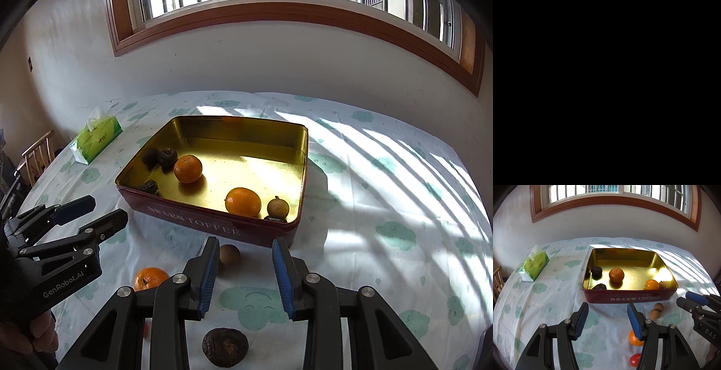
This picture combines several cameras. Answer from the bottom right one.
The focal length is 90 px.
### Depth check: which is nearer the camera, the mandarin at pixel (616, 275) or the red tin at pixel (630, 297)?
the red tin

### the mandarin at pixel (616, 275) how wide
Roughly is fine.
4 cm, roughly.

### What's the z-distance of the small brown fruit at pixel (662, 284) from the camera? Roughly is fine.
Somewhere near 22 cm.

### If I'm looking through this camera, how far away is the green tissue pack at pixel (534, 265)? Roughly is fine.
Somewhere near 24 cm.

